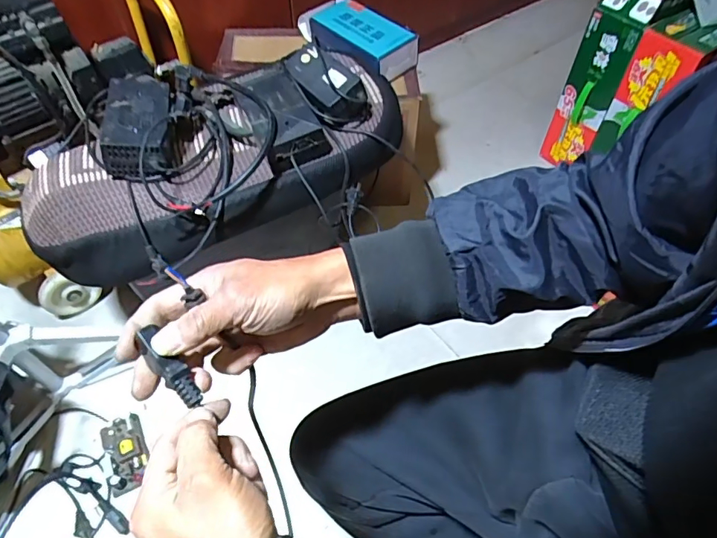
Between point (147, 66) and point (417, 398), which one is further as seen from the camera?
point (147, 66)

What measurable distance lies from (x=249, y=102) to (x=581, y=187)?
538 mm

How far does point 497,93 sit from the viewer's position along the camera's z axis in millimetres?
1449

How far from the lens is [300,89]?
2.454 feet

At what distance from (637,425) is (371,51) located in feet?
2.787

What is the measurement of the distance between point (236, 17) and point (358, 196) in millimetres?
619

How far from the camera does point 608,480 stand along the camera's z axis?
0.374 meters

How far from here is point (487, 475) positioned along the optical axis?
0.478 m

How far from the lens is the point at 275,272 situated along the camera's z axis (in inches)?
13.59

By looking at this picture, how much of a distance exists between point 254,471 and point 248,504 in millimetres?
39

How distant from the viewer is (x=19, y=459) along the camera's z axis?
0.843 meters

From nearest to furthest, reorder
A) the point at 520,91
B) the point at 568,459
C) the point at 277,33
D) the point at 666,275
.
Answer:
the point at 666,275, the point at 568,459, the point at 277,33, the point at 520,91

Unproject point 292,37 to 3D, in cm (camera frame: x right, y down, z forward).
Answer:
(-14.7, -51.9, 108.0)

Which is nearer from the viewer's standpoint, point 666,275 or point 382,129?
point 666,275

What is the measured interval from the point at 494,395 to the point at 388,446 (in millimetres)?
134

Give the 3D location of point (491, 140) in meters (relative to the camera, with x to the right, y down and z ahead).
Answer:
(0.378, -0.366, 1.364)

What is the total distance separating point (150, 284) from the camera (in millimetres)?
723

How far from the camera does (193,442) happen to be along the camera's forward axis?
296 mm

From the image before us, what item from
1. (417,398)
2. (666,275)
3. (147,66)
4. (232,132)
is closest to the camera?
(666,275)

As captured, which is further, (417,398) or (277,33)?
(277,33)

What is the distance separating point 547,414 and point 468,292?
0.547 ft

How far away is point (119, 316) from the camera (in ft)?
3.264

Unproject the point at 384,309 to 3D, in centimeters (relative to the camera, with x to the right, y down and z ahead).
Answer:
(2.0, 3.1, 36.6)
